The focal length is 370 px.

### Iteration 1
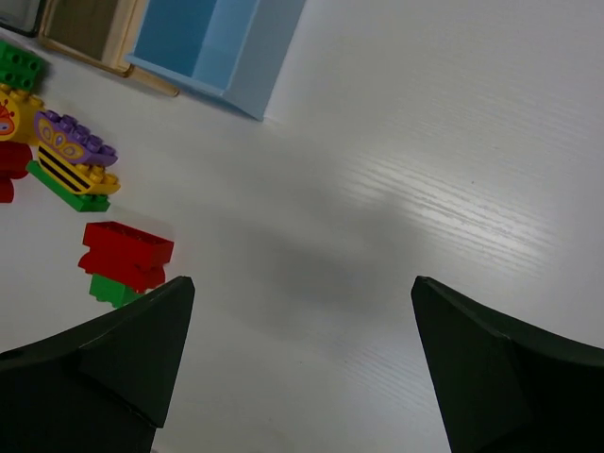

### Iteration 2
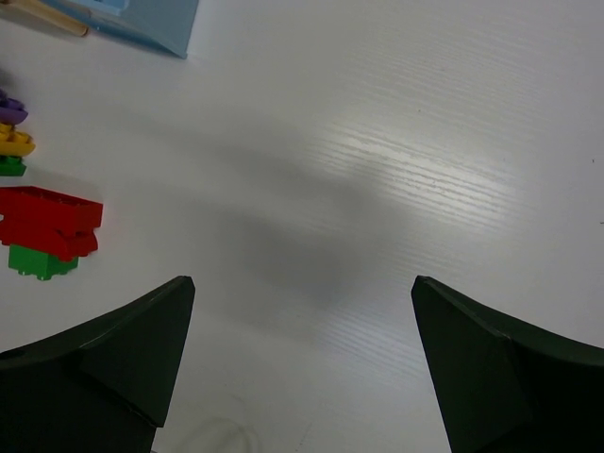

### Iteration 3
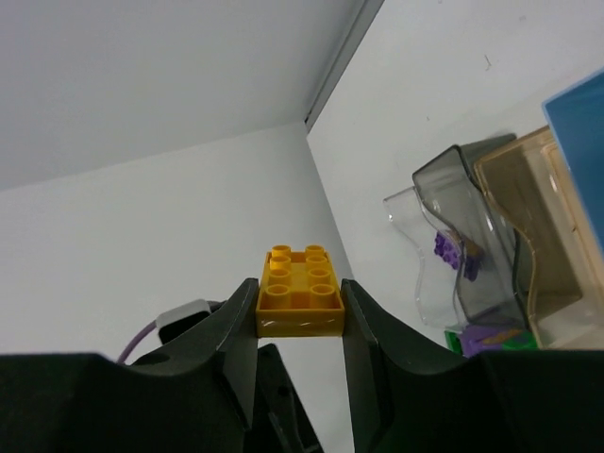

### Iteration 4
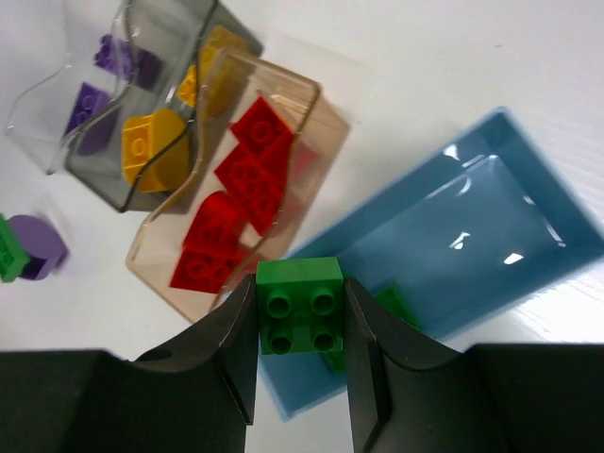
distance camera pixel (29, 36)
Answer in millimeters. About 422 mm.
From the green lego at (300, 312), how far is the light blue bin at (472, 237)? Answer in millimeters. About 135 mm.
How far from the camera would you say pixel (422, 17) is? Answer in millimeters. About 241 mm.
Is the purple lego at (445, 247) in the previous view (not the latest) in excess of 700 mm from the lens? No.
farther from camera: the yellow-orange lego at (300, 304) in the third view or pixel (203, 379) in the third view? The yellow-orange lego at (300, 304) in the third view.
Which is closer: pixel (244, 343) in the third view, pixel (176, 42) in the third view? Pixel (244, 343) in the third view.
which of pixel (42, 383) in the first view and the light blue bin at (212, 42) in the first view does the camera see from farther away The light blue bin at (212, 42) in the first view.
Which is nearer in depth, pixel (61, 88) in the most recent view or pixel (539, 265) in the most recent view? Pixel (539, 265) in the most recent view.
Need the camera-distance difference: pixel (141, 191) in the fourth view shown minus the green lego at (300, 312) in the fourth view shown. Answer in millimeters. About 133 mm.
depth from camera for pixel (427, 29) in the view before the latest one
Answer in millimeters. About 388 mm.
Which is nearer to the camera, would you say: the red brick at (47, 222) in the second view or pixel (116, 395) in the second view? Pixel (116, 395) in the second view.
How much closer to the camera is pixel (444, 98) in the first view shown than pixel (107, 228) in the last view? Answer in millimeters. 88 mm.
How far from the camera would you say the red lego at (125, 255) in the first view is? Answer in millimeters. About 296 mm.
